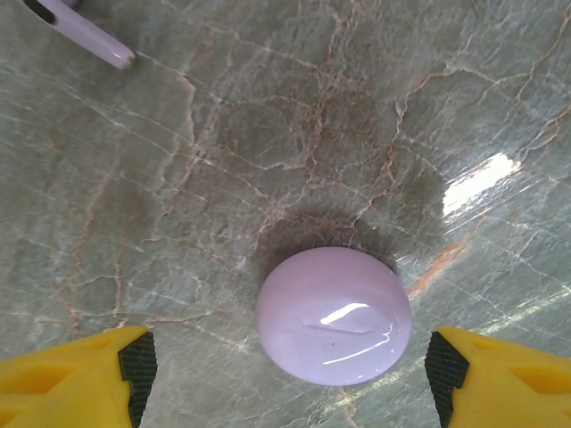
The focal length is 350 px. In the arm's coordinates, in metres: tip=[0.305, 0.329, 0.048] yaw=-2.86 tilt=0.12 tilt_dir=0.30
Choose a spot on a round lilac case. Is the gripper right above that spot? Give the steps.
Round lilac case: pixel (334, 316)
Going straight down, the gripper lands at: (294, 313)
Offset right in the picture ~ 0.011 m
Offset up in the picture ~ 0.000 m
Picture right, in the arm's axes = (cos(yaw), sin(yaw)) = (cos(-2.86), sin(-2.86)) = (-0.961, -0.278)
Picture up, in the arm's axes = (-sin(yaw), cos(yaw)) = (0.278, -0.961)
Move = offset right * picture right + offset up * picture up = 0.011 * (-0.961, -0.278) + 0.000 * (0.278, -0.961) = (-0.011, -0.003) m
Goal = tip + move = (0.305, 0.329) + (-0.011, -0.003) = (0.294, 0.326) m
Distance to move = sqrt((-0.011)**2 + (-0.003)**2) = 0.011 m
Lined up (within 0.02 m)? 0.011 < 0.02, so yes
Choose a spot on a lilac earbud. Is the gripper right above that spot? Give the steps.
Lilac earbud: pixel (92, 36)
Going straight down, the gripper lands at: (294, 313)
Offset right in the picture ~ -0.050 m
Offset up in the picture ~ 0.074 m
Picture right, in the arm's axes = (cos(yaw), sin(yaw)) = (cos(-2.86), sin(-2.86)) = (-0.961, -0.278)
Picture up, in the arm's axes = (-sin(yaw), cos(yaw)) = (0.278, -0.961)
Move = offset right * picture right + offset up * picture up = -0.050 * (-0.961, -0.278) + 0.074 * (0.278, -0.961) = (0.069, -0.057) m
Goal = tip + move = (0.305, 0.329) + (0.069, -0.057) = (0.374, 0.272) m
Distance to move = sqrt(0.069**2 + (-0.057)**2) = 0.089 m
Lined up (within 0.02 m)? 0.089 >= 0.02, so no
